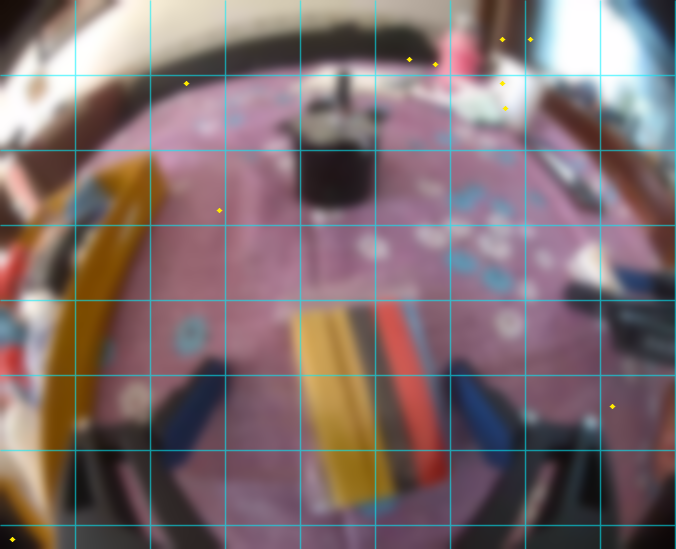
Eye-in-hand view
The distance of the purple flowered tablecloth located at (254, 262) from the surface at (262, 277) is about 1.2 cm.
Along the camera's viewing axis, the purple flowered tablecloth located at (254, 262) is 14.4 cm out.
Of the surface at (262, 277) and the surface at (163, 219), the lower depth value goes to the surface at (262, 277).
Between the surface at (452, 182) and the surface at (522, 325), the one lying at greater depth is the surface at (452, 182).
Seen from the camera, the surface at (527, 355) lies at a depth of 11.1 cm.
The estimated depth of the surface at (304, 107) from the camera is 28.3 cm.
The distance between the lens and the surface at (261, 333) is 12.1 cm.
